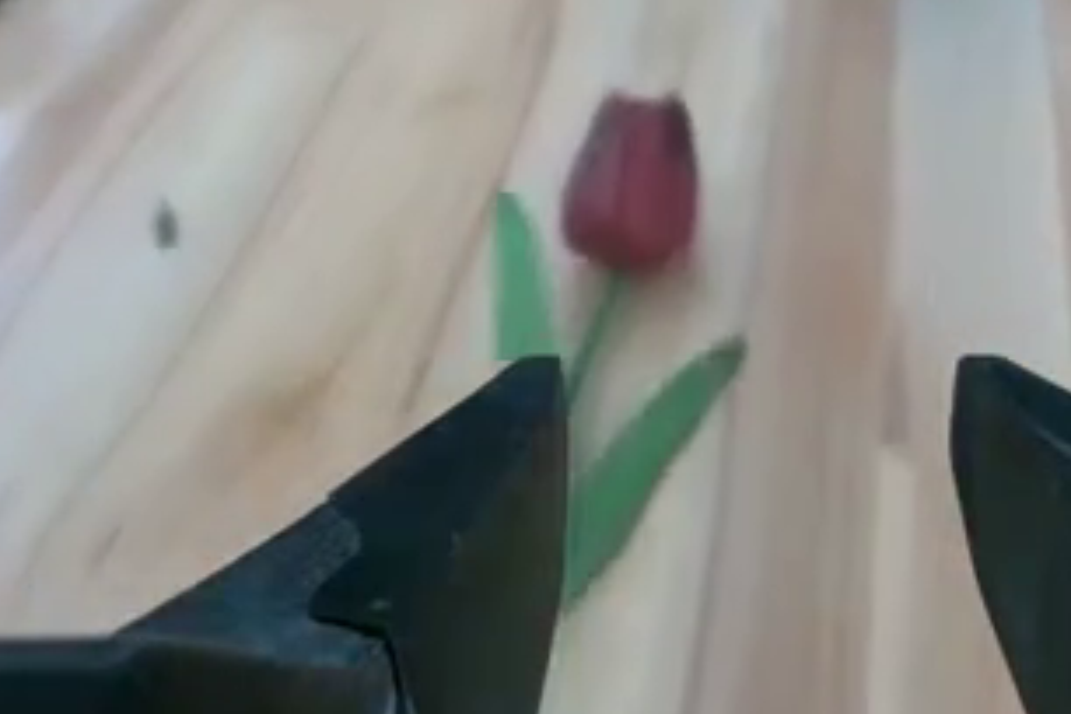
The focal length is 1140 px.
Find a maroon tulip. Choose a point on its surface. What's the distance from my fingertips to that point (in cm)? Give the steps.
Where the fingertips would meet: pixel (760, 416), depth ≈ 11.0 cm
Maroon tulip: pixel (638, 180), depth ≈ 27.7 cm
Forward = object depth - fingertip depth = 27.7 - 11.0 = 16.7 cm
Right of the fingertips ≈ -1.4 cm
Down from the fingertips ≈ -2.8 cm
Straight-line distance = sqrt(forward^2 + right^2 + down^2) = sqrt(16.7^2 + (-1.4)^2 + (-2.8)^2) = 17.0 cm
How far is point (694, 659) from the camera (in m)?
0.227
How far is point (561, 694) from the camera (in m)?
0.226
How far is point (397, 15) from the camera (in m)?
0.404
